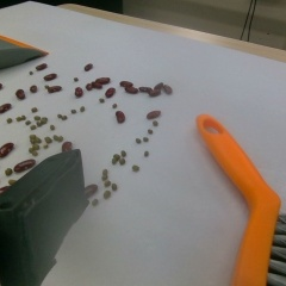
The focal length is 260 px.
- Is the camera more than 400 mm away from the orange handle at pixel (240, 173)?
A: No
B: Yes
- A
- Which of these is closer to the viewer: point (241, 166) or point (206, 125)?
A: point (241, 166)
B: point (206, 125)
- A
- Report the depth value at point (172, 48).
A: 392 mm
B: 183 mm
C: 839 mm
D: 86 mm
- A
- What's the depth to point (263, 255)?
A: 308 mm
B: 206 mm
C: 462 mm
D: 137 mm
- D
